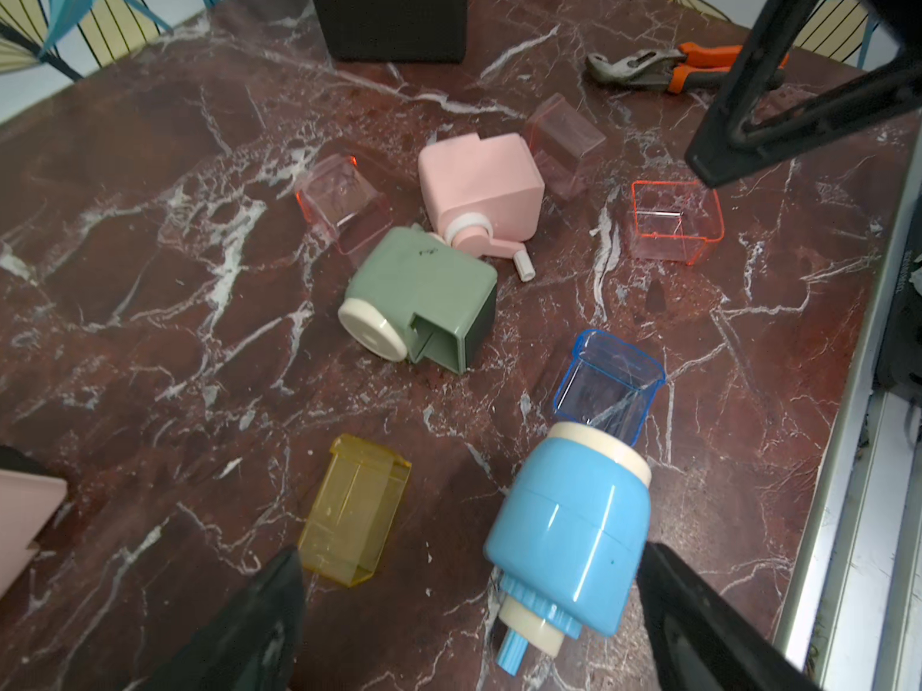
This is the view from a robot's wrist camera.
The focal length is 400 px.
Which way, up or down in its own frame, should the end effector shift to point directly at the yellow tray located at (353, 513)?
Down.
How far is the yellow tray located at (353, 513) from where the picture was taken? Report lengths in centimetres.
Approximately 19.0 cm.
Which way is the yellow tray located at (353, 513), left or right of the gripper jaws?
Left.
